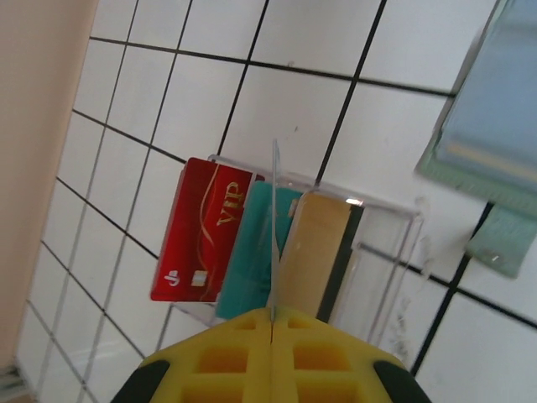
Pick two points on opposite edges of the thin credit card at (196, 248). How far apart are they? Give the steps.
True size ~ 9.1 cm
Edge pixels: (183, 301), (219, 164)
Size in pixels = sqrt((219 - 183)**2 + (301 - 164)**2) = 142 px
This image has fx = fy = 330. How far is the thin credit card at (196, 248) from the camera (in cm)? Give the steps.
Depth = focal length * true size / size in pixels = 330 * 9.1 / 142 = 21.1 cm
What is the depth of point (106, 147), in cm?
40.0
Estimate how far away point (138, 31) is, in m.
0.38
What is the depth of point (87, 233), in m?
0.41
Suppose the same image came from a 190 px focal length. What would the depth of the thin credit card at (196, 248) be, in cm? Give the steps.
Depth = focal length * true size / size in pixels = 190 * 9.1 / 142 = 12.2 cm
